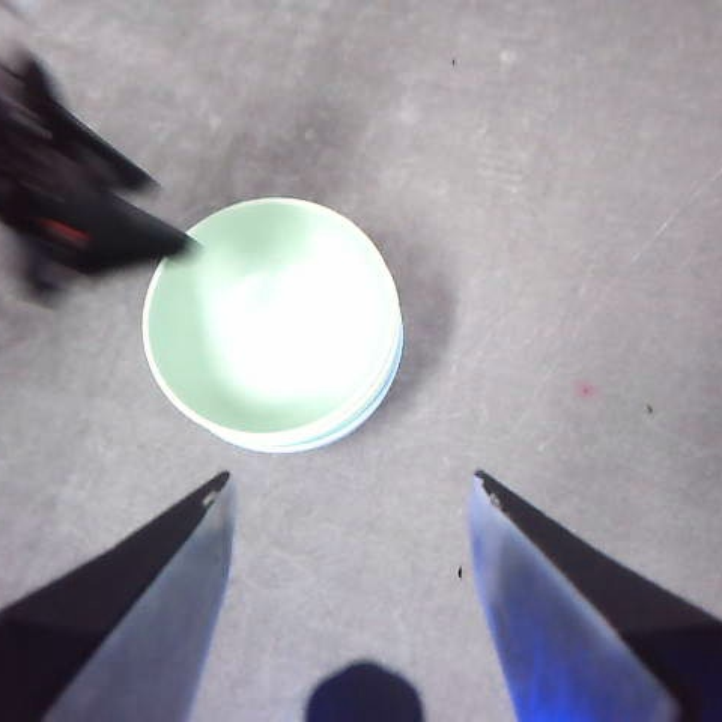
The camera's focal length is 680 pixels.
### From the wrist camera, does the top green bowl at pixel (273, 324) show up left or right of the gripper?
Left.

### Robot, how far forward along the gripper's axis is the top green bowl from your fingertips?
Approximately 28.8 cm.

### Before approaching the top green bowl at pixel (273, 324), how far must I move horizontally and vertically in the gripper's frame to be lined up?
Left 5.0 cm / down 6.1 cm.

